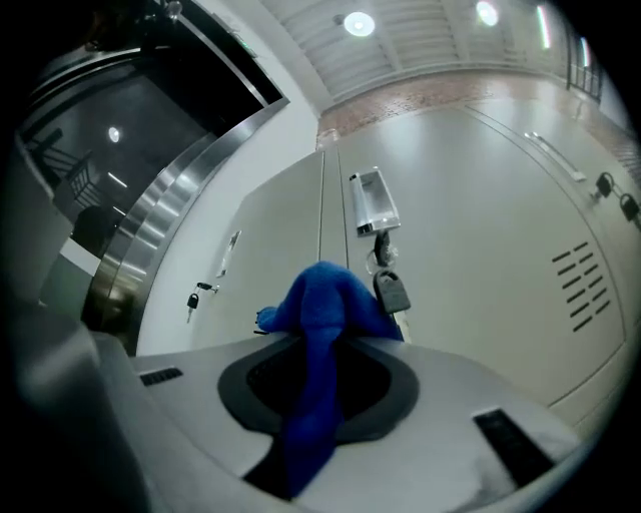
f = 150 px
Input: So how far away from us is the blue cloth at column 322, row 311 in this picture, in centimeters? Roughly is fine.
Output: About 9 cm from the camera.
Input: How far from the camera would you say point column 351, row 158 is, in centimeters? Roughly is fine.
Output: Maybe 22 cm.
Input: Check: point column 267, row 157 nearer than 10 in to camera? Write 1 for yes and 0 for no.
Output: 0
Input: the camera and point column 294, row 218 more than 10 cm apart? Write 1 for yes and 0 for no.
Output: 1
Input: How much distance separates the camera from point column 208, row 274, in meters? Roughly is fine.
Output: Point column 208, row 274 sits about 0.31 m away.
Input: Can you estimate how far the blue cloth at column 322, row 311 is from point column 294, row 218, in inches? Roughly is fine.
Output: About 6 in.
